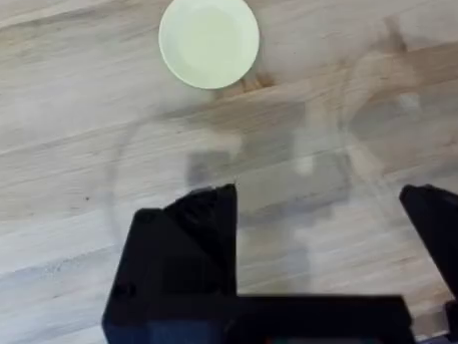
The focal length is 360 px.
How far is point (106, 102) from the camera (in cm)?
42.7
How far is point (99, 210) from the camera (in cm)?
43.7
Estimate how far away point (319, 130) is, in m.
0.441
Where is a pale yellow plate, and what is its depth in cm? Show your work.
Pixel: (210, 35)
Edges: (158, 38), (260, 38)
Span in the image = 260 - 158 = 102 px
Real span ~ 11.7 cm
Depth = focal length * real span / span in the image = 360 * 11.7 / 102 = 41.3 cm
